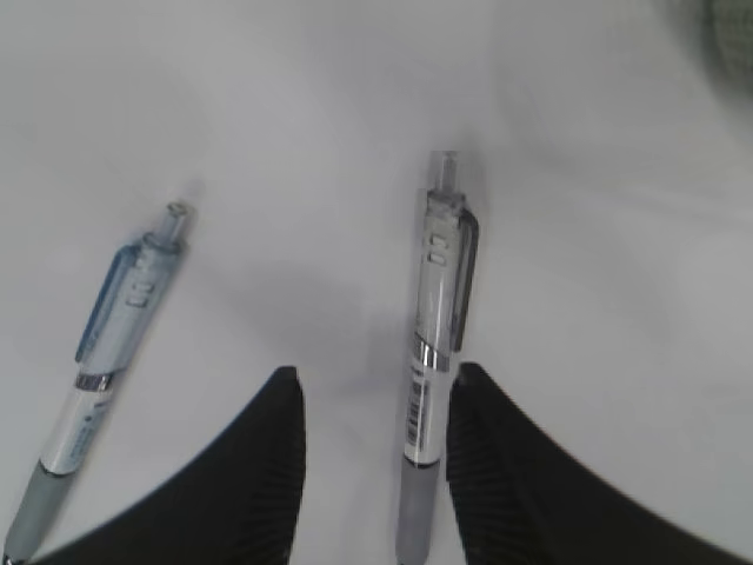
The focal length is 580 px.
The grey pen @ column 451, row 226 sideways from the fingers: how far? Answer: 2.3 centimetres right, roughly.
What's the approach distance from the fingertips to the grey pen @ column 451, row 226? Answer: I'd say 4.9 centimetres.
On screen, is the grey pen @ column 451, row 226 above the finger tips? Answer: Yes.
